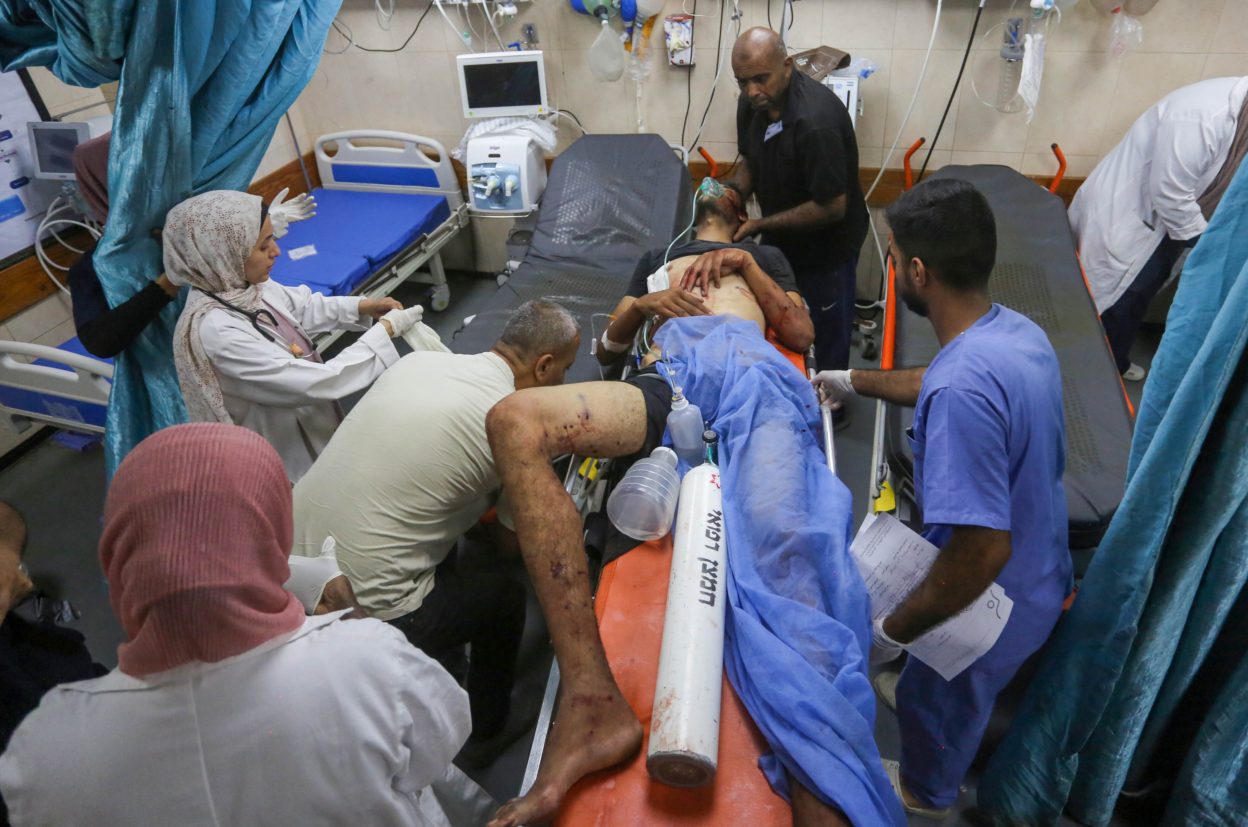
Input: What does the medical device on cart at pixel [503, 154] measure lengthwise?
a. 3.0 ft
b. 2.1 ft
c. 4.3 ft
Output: b.
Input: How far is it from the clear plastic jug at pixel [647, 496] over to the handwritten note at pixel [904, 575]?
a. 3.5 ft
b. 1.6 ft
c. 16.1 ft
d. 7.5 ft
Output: b.
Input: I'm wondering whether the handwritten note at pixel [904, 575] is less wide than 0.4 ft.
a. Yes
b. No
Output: b.
